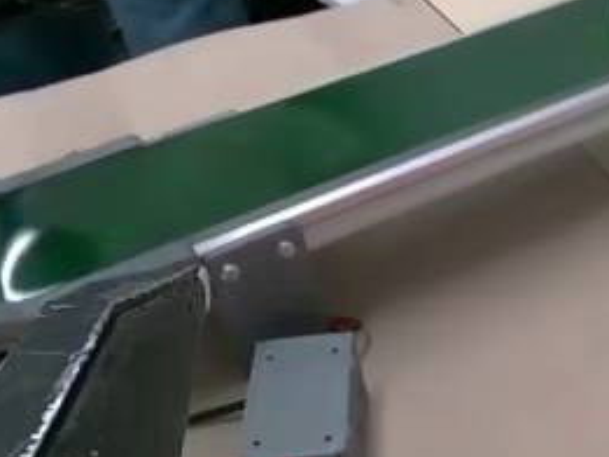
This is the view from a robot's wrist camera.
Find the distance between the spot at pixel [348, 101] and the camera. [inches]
16.8
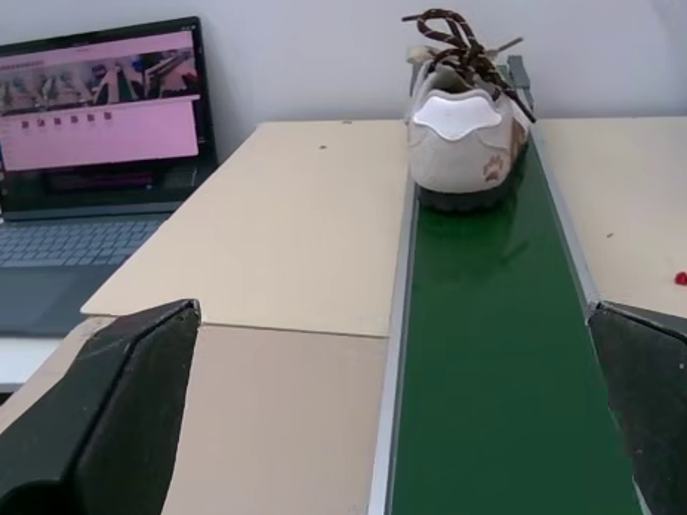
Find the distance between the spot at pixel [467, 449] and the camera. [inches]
8.2
